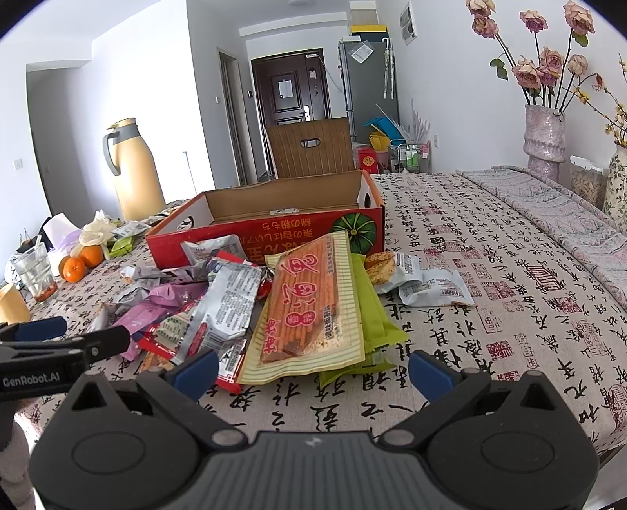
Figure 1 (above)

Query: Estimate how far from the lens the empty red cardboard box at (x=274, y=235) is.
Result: The empty red cardboard box at (x=274, y=235) lies at roughly 13.9 inches from the camera.
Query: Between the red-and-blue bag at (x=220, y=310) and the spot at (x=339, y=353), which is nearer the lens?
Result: Of the red-and-blue bag at (x=220, y=310) and the spot at (x=339, y=353), the one nearer the lens is the spot at (x=339, y=353).
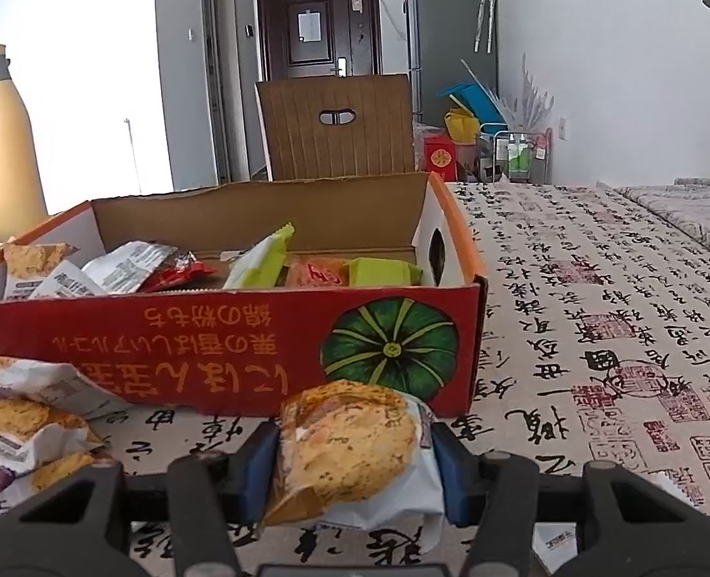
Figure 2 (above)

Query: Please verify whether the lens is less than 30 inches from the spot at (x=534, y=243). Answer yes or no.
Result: yes
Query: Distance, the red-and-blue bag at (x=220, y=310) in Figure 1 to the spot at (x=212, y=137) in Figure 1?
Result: The distance separating the red-and-blue bag at (x=220, y=310) in Figure 1 and the spot at (x=212, y=137) in Figure 1 is roughly 121.8 inches.
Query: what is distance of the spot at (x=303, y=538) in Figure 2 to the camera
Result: Judging by eye, the spot at (x=303, y=538) in Figure 2 is 6.4 inches from the camera.
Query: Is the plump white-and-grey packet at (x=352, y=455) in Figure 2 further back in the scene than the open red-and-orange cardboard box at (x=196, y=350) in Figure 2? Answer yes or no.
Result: no
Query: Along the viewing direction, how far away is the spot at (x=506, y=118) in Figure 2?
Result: The spot at (x=506, y=118) in Figure 2 is at a depth of 85.4 inches.
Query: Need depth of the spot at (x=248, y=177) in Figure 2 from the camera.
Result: The spot at (x=248, y=177) in Figure 2 is at a depth of 165.0 inches.
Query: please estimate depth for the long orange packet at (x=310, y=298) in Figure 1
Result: Looking through the camera, the long orange packet at (x=310, y=298) in Figure 1 is about 9.5 inches away.
